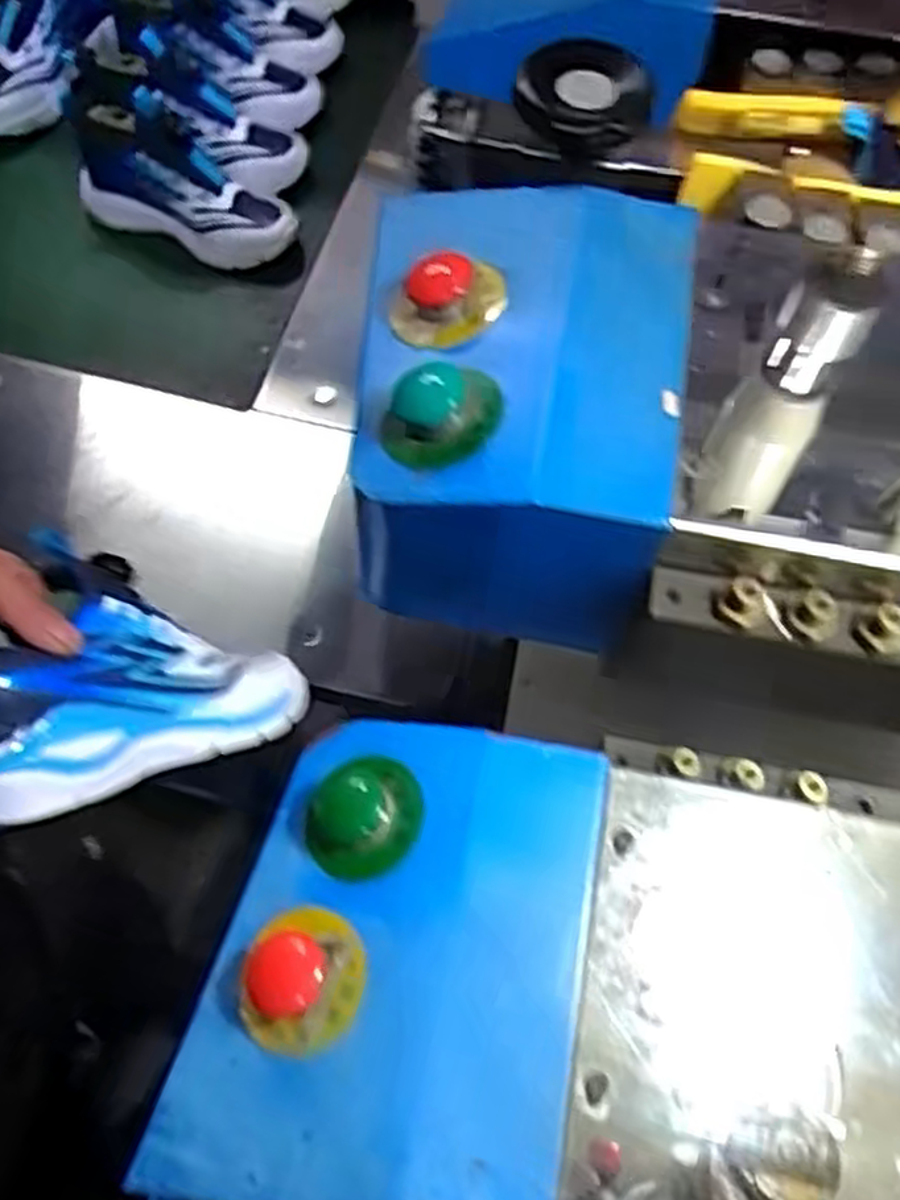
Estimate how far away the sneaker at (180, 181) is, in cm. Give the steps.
Edges: (84, 108), (275, 260)
True span parallel to the image plane: about 23.2 cm
Span in the image = sqrt((275 - 84)^2 + (260 - 108)^2) = 244 px
Focal length: about 920 px
Distance = focal length * true span / span in the image = 920 * 23.2 / 244 = 87.5 cm
